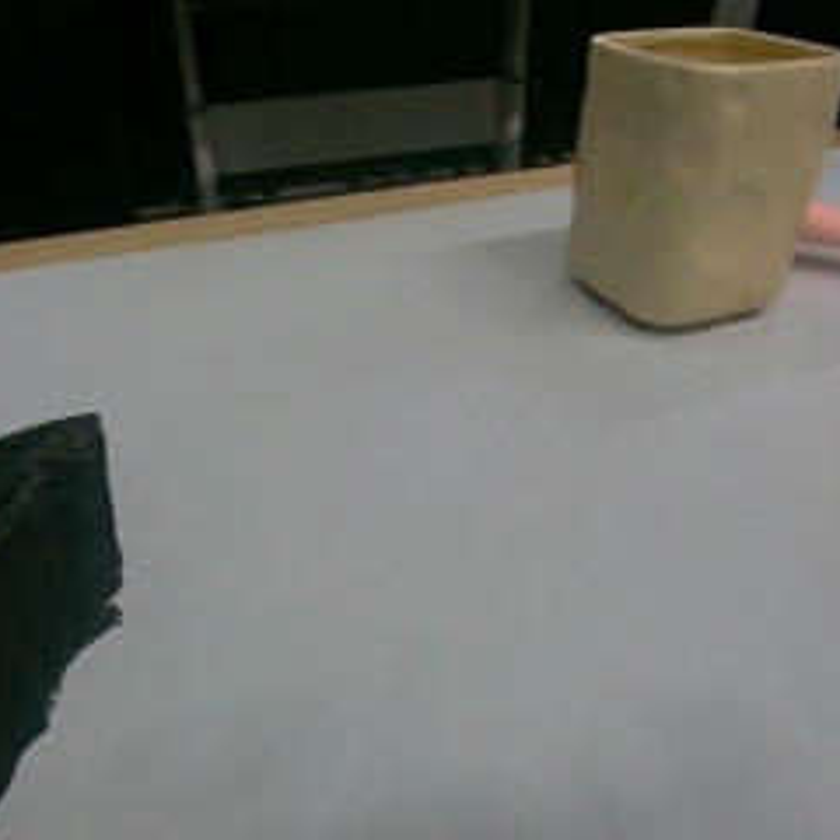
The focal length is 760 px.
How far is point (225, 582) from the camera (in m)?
0.219
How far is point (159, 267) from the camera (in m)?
0.393
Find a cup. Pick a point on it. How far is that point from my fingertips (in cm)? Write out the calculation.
Where the fingertips would meet: at (481, 471), depth ≈ 11.4 cm
Cup: at (712, 99), depth ≈ 27.6 cm
Ahead = object depth − fingertip depth = 27.6 − 11.4 = 16.2 cm
Right of the fingertips ≈ 9.8 cm
Down from the fingertips ≈ -12.5 cm
Distance = √(ahead² + right² + down²) = √(16.2² + 9.8² + (-12.5)²) = 22.7 cm
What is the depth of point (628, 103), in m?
0.304
